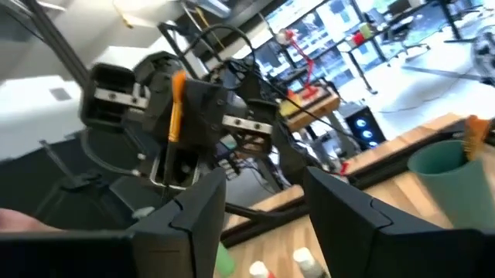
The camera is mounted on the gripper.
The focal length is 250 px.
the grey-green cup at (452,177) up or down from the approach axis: down
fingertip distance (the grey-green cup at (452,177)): 14.1 in
